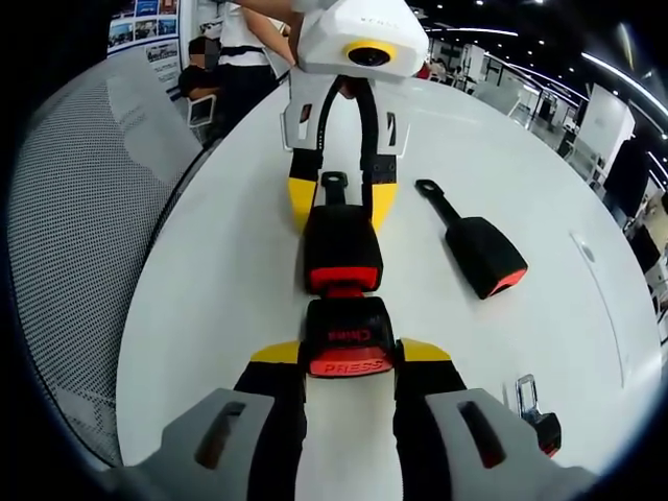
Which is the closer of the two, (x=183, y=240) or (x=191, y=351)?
(x=191, y=351)

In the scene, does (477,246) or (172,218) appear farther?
(172,218)

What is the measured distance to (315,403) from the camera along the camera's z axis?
0.10 meters

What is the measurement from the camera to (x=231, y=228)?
0.19 metres

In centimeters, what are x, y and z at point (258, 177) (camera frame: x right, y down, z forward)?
(-9.7, -8.4, 23.8)

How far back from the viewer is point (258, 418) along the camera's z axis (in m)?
0.05

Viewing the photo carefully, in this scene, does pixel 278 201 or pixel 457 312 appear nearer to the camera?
pixel 457 312

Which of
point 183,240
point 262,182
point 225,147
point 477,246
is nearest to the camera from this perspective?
point 477,246

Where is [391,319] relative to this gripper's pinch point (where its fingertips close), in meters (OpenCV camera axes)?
(0.030, -0.015, 0.015)

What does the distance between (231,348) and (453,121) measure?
2.058 ft

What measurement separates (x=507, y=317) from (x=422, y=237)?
106 millimetres

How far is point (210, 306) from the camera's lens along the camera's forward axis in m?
0.14

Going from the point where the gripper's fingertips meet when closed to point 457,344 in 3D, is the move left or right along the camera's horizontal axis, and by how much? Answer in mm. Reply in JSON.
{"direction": "right", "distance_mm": 76}

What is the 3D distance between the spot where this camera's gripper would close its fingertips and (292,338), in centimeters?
3.5

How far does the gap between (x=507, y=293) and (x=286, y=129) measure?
0.723 ft

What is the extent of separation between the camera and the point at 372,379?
0.12 metres

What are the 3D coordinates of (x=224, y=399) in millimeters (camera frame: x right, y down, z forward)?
(-38, 49, 53)

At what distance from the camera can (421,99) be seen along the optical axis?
58.3 centimetres

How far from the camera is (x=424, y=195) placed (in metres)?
0.23

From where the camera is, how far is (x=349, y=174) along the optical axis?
9.63 inches

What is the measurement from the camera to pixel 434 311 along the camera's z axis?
14.4cm

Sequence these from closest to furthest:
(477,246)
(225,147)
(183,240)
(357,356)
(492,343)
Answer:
1. (357,356)
2. (492,343)
3. (477,246)
4. (183,240)
5. (225,147)

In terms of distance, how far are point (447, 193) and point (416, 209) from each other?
0.06 meters

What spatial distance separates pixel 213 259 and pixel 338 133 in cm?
27.7

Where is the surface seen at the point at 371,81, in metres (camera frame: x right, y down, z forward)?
(0.021, -0.118, 0.123)

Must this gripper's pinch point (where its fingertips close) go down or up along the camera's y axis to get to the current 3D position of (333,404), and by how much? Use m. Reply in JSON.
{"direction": "down", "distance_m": 0.027}
